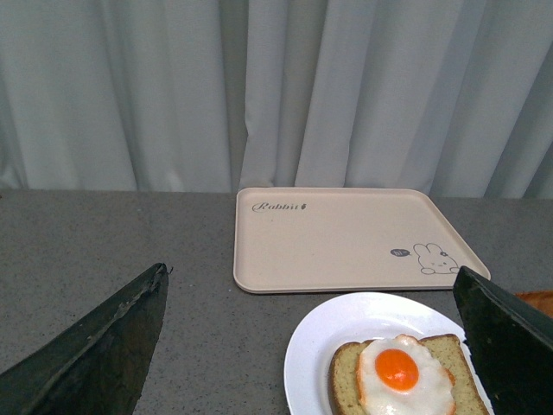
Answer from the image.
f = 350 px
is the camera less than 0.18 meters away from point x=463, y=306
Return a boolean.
true
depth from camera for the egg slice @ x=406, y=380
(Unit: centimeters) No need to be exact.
31 centimeters
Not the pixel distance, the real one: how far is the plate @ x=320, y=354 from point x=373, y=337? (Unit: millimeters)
74 millimeters
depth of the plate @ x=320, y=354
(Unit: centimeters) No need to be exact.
37 centimeters
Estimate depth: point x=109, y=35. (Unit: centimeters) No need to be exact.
52 centimeters
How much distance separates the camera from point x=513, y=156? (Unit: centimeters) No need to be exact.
70 centimeters
